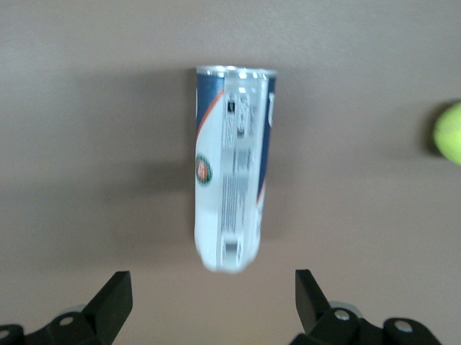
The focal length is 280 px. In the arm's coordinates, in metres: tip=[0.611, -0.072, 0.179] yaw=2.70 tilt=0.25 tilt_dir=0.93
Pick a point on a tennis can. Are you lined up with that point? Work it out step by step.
Tennis can: at (232, 169)
Going straight down, the gripper lands at: (225, 196)
Error right in the image ~ 0.008 m
Error up in the image ~ 0.028 m
Image right, in the arm's axes = (cos(yaw), sin(yaw)) = (cos(2.70), sin(2.70)) = (-0.904, 0.427)
Image up, in the arm's axes = (-sin(yaw), cos(yaw)) = (-0.427, -0.904)
Move = error right * image right + error up * image up = 0.008 * (-0.904, 0.427) + 0.028 * (-0.427, -0.904) = (-0.019, -0.022) m
Goal = tip + move = (0.611, -0.072) + (-0.019, -0.022) = (0.592, -0.094) m
Length of the move = sqrt((-0.019)**2 + (-0.022)**2) = 0.029 m
Lined up (within 0.02 m)? 0.029 >= 0.02, so no
